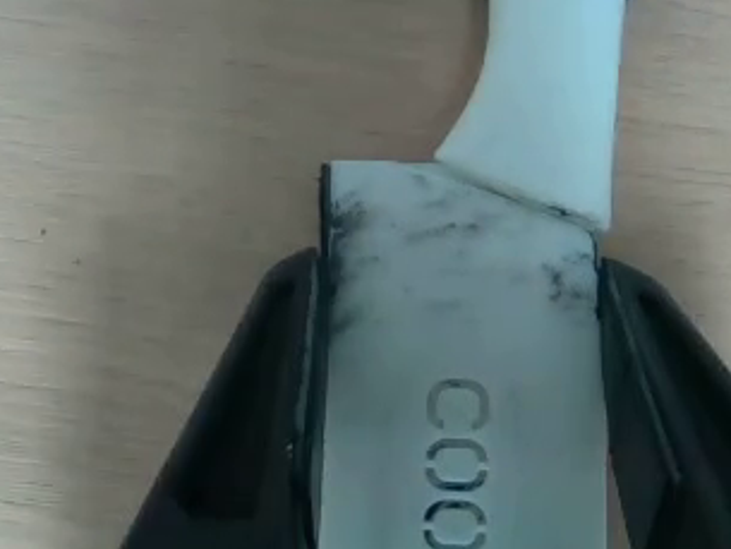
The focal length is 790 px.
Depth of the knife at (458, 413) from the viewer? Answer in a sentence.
It's about 12.0 centimetres away.
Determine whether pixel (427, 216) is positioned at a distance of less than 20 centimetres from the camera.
yes
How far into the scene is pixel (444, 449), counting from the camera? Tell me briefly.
Looks like 11.8 centimetres.
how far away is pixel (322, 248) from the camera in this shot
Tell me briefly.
Roughly 12.8 centimetres.
